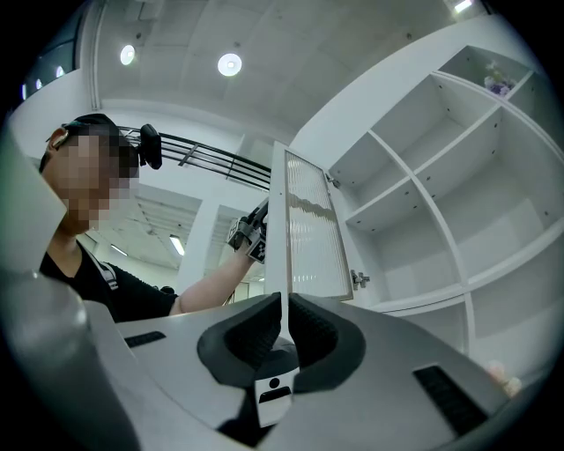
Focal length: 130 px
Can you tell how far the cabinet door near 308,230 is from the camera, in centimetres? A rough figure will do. 38 cm from the camera.
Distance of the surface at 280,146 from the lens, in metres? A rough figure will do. That's 0.56 m.
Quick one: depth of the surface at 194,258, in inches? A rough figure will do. Its depth is about 47 in.
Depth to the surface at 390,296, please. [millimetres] It's 436 mm away.
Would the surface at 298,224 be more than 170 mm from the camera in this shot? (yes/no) Yes.
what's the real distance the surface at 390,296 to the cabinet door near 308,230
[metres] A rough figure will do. Around 0.48 m.
